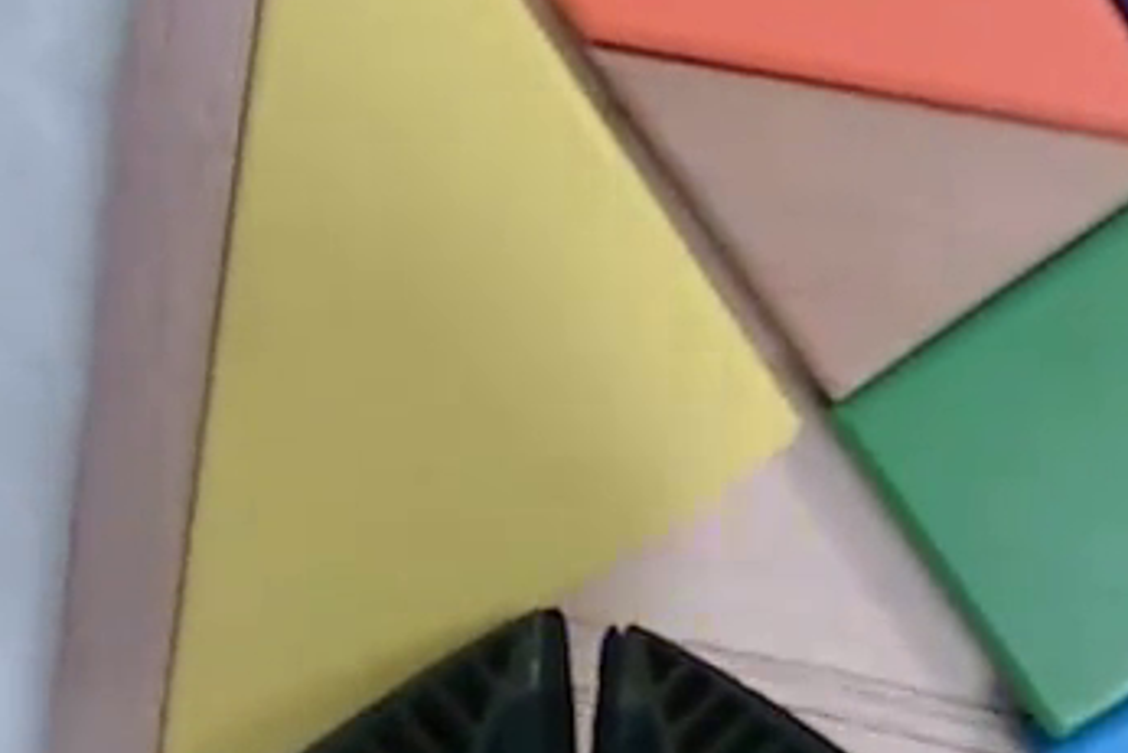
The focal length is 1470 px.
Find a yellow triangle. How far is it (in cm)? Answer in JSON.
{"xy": [480, 376], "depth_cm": 12.7}
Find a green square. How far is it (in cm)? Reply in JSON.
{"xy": [1126, 454], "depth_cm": 12.4}
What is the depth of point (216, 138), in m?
0.12
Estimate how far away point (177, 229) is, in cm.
12.5
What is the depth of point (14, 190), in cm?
12.9
